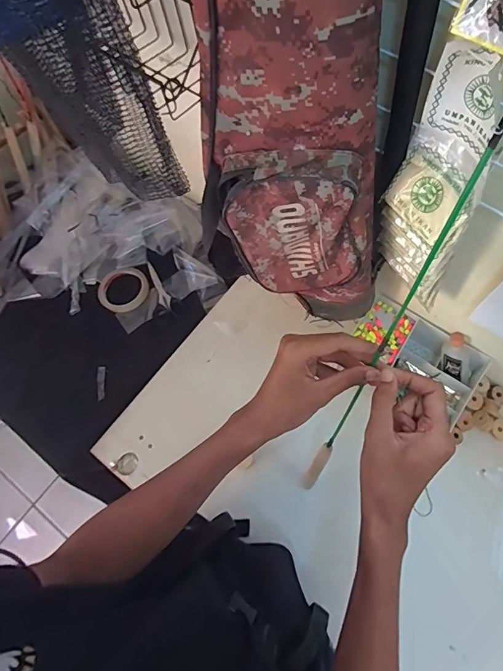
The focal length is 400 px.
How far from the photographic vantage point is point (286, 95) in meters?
0.292

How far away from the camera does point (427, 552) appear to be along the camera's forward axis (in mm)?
686

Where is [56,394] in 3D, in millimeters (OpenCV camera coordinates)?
(-338, 87, 826)

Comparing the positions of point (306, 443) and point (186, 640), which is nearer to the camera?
point (186, 640)

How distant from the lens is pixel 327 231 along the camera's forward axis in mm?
424

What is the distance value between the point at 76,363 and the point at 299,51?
28.19 inches

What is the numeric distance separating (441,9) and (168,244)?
0.727 metres

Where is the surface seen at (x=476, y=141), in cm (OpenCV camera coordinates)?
(20.5, -17.7, 30.7)

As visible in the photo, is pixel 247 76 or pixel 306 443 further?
pixel 306 443

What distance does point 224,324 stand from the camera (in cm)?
83.2

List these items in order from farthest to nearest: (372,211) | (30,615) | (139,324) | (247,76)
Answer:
(139,324), (372,211), (30,615), (247,76)

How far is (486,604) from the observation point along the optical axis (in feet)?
2.130

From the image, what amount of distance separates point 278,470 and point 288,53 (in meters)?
0.646

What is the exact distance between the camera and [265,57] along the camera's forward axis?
26.8 centimetres

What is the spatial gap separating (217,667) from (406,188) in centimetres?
45.1

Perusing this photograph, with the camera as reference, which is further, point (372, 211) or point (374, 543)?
point (372, 211)

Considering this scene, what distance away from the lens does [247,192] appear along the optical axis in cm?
38.0

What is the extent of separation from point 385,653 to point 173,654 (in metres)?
0.163

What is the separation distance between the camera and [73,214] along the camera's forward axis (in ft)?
2.983

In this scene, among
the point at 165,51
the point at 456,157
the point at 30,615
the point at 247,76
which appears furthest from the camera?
the point at 165,51

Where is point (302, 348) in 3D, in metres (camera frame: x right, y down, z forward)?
(0.050, 0.007, 0.372)

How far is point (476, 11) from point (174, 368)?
0.720m

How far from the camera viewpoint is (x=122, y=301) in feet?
2.813
